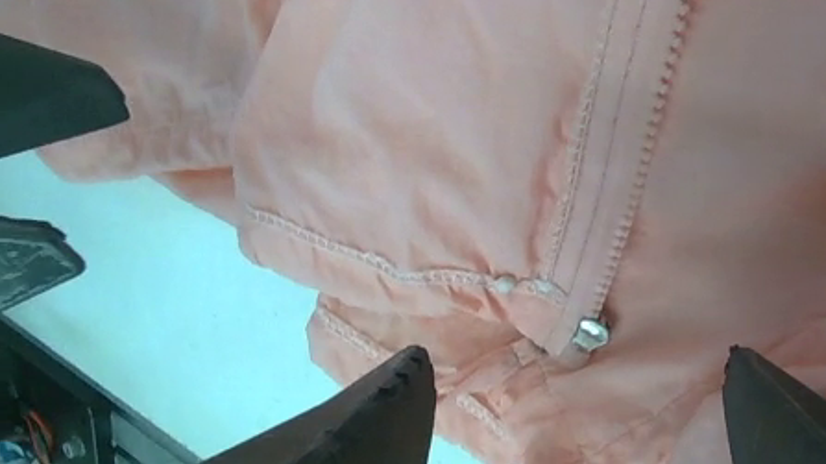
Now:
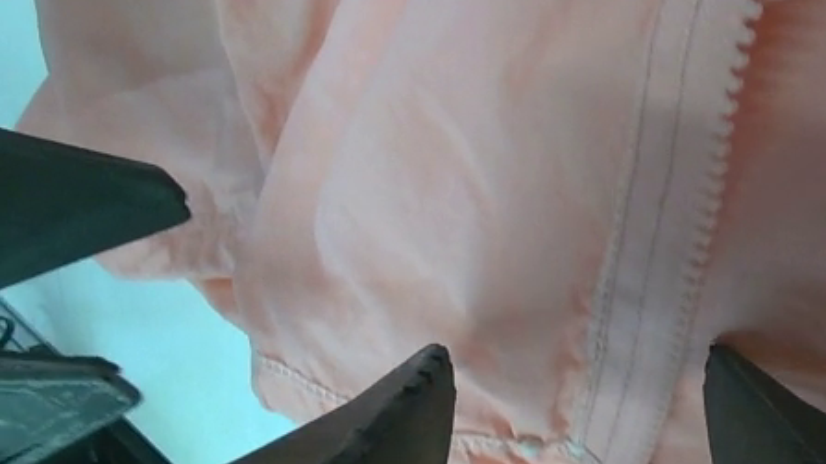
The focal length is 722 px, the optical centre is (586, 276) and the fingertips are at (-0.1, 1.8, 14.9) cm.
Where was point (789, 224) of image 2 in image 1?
[734, 58]
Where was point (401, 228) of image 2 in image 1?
[405, 73]
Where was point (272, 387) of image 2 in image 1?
[264, 240]
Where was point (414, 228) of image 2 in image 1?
[417, 73]
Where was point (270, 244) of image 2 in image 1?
[268, 107]
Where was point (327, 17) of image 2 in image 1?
out of view
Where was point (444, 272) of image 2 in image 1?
[441, 110]
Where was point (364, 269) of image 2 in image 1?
[366, 112]
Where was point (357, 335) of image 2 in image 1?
[353, 181]
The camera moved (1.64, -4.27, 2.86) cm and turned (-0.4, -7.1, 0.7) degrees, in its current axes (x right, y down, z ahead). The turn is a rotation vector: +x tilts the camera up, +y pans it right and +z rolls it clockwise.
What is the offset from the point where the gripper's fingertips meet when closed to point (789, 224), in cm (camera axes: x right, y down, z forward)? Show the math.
In image 1: (734, 58)
Lens distortion: small
Without the rotation = (734, 58) rotated by (0.4, 7.1, -0.7) degrees = (828, 43)
Shift in y = 43 - 224 = -181 px
Pixels from centre = 43 - 276 = -233 px
Depth = (focal length * move down - pixels from centre * move ahead) / shift = (722 * (-4.27) - (-233) * 2.86) / (-181) = (-3082.94 - (-666.38)) / (-181) = -2416.56 / (-181) = 13.4 cm
Right of the camera = (x - centre x) * depth / focal length = (789 - 586) * 13.4 / 722 = 3.8 cm
Down from the camera = (y - centre y) * depth / focal length = (224 - 276) * 13.4 / 722 = -1.0 cm
Offset = (right, down, depth) - fingertips = (3.8, -1.0, 13.4) - (-0.1, 1.8, 14.9) = (3.9, -2.8, -1.5) cm
Between the fingers? no
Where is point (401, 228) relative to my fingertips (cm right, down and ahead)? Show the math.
In image 1: (405, 73)
Lens distortion: small
Without the rotation = (405, 73) rotated by (0.4, 7.1, -0.7) degrees = (495, 74)
Shift in y = 74 - 228 = -154 px
Pixels from centre = 74 - 276 = -202 px
Depth = (focal length * move down - pixels from centre * move ahead) / shift = (722 * (-4.27) - (-202) * 2.86) / (-154) = (-3082.94 - (-577.72)) / (-154) = -2505.22 / (-154) = 16.3 cm
Right of the camera = (x - centre x) * depth / focal length = (401 - 586) * 16.3 / 722 = -4.2 cm
Down from the camera = (y - centre y) * depth / focal length = (228 - 276) * 16.3 / 722 = -1.1 cm
Offset = (right, down, depth) - fingertips = (-4.2, -1.1, 16.3) - (-0.1, 1.8, 14.9) = (-4.1, -2.9, 1.4) cm
Between the fingers? no
